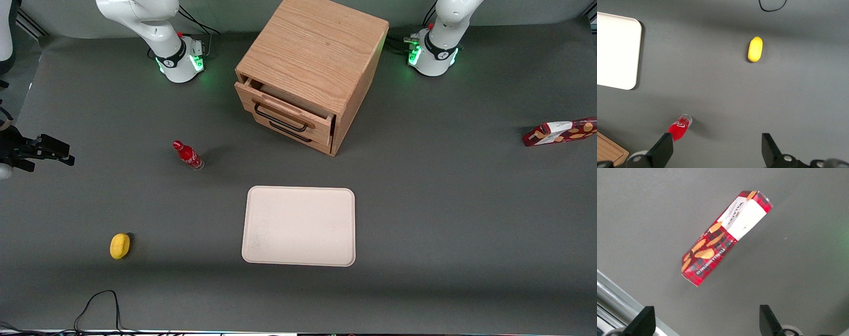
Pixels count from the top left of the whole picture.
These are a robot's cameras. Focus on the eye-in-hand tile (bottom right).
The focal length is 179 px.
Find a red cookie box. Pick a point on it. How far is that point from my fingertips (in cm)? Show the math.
Where the fingertips would meet: at (705, 307), depth ≈ 16.3 cm
Red cookie box: at (724, 237), depth ≈ 33.2 cm
Forward = object depth - fingertip depth = 33.2 - 16.3 = 16.9 cm
Right of the fingertips ≈ 2.2 cm
Down from the fingertips ≈ -7.5 cm
Distance = sqrt(forward^2 + right^2 + down^2) = sqrt(16.9^2 + 2.2^2 + (-7.5)^2) = 18.6 cm
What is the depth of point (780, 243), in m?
0.469
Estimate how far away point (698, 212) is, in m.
0.413
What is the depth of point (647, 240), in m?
0.413
